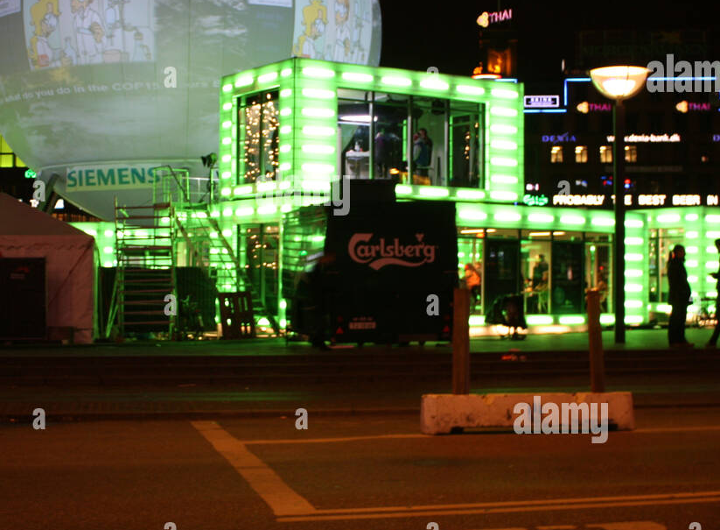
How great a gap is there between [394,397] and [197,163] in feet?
63.5

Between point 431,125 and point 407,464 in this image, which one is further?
point 431,125

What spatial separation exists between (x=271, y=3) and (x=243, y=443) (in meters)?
23.6

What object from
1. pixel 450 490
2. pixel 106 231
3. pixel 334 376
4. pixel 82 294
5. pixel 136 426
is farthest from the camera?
pixel 106 231

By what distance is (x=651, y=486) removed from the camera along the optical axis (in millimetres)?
8528

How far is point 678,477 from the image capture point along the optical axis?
8919 mm

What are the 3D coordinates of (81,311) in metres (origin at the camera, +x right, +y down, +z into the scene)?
(-5.84, 0.98, 23.60)

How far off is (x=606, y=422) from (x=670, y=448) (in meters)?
1.36

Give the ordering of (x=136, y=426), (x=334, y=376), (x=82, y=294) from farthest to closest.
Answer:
(x=82, y=294) → (x=334, y=376) → (x=136, y=426)

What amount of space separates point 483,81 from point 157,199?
10.2 meters

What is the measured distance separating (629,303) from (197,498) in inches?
1012

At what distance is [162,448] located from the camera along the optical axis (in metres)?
10.6

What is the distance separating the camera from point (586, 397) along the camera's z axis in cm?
1193

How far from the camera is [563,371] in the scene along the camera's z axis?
1824 centimetres

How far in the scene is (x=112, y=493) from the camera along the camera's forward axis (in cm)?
816

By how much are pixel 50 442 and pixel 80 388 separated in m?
5.17

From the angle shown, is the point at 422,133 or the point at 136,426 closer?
the point at 136,426

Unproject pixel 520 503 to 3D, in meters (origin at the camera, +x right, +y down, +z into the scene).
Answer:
(1.09, 1.62, 7.86)

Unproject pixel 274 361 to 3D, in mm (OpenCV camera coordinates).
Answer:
(-1363, 1527, 18004)

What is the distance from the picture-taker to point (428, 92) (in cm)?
2937

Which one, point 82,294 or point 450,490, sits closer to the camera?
point 450,490

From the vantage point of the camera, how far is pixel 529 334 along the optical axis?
2640 centimetres

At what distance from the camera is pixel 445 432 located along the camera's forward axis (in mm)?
11658
